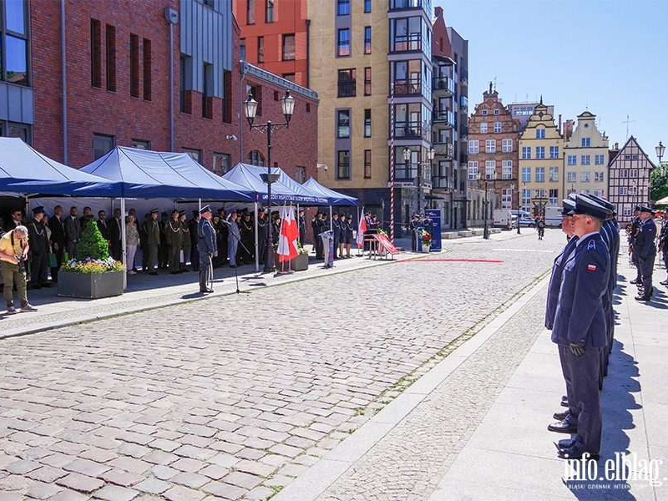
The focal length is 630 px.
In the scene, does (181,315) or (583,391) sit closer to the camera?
(583,391)

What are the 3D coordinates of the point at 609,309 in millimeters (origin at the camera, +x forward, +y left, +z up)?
(6488, -2815, -603)

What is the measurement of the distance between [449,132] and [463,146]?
6352 mm

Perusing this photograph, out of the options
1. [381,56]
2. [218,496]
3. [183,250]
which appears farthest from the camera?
[381,56]

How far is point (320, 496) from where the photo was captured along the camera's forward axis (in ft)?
13.0

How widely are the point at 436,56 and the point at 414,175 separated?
14942 millimetres

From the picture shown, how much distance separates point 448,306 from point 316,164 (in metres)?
27.2

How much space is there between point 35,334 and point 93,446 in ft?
17.6

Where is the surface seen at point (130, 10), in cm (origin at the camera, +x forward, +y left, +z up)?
(2177, 711, 839)

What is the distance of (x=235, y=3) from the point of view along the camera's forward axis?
47.0 m

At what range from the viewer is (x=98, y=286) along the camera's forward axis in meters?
13.1

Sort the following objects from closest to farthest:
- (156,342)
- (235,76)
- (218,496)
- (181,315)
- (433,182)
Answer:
(218,496) → (156,342) → (181,315) → (235,76) → (433,182)

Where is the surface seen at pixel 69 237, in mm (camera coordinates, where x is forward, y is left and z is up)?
(15580, 6625, 325)

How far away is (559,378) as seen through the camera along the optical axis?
6724 mm

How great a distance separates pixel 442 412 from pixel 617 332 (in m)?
5.19

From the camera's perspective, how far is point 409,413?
222 inches

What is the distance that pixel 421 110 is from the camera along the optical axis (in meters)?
46.9

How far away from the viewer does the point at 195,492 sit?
158 inches

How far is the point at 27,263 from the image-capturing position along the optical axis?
47.1 ft

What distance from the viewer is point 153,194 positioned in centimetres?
1521

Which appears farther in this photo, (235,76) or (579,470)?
(235,76)

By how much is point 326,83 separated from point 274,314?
1568 inches
